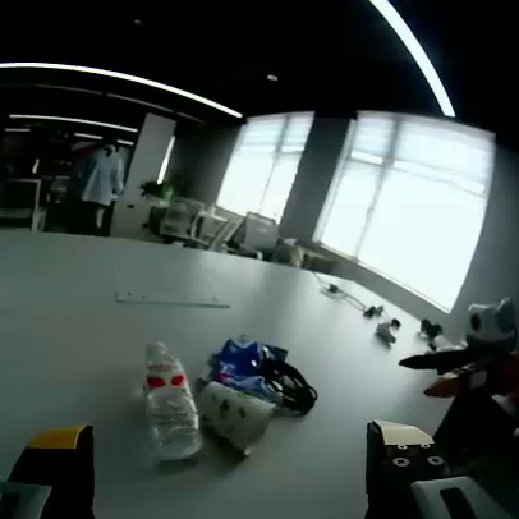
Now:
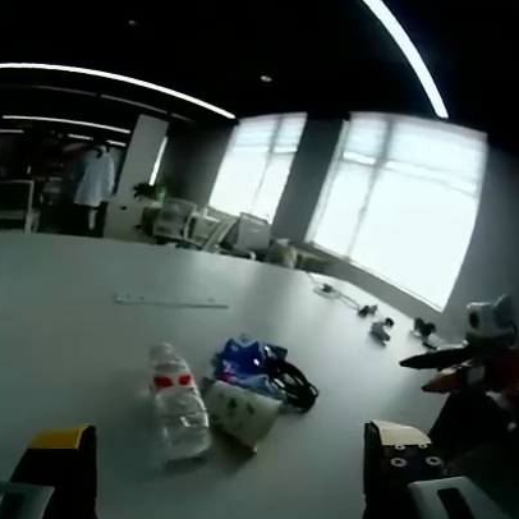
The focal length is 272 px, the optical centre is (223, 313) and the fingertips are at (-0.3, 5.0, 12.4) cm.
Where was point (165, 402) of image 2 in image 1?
[157, 402]
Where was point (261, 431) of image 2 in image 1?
[253, 434]
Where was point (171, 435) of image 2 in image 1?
[162, 435]
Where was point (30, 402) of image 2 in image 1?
[26, 399]
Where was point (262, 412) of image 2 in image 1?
[255, 415]
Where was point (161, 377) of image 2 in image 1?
[154, 377]
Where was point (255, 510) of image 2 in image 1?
[244, 514]
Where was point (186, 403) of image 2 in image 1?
[178, 404]
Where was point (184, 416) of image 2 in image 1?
[175, 417]
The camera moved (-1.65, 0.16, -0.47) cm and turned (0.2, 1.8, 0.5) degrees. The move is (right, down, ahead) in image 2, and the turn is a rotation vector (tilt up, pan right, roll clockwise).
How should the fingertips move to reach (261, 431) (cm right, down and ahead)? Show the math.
Match in image 1: (253, 434)
Lens distortion: small
Corrected for the turn = (253, 434) rotated by (-0.2, -1.8, -0.5) degrees = (245, 435)
Disparity in x = 245 - 261 = -16 px
Pixels from centre = 245 - 223 = 22 px
Depth = (focal length · move right - pixels from centre · move ahead) / disparity = (272 · (-1.65) - 22 · (-0.47)) / (-16) = (-448.8 - (-10.34)) / (-16) = -438.46 / (-16) = 27.4 cm
Right of the camera ≈ 4.1 cm
Down from the camera ≈ 12.8 cm
Offset = (right, down, depth) - fingertips = (4.1, 12.8, 27.4) - (-0.3, 5.0, 12.4) = (4.4, 7.8, 15.0) cm
Between the fingers? no
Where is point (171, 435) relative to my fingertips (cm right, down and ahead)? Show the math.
Match in image 1: (162, 435)
Lens distortion: too large to triangulate
Estimated depth ≈ 26.8 cm
Right of the camera ≈ -5.6 cm
Down from the camera ≈ 13.0 cm
Offset = (right, down, depth) - fingertips = (-5.6, 13.0, 26.8) - (-0.3, 5.0, 12.4) = (-5.3, 8.0, 14.4) cm
Between the fingers? no
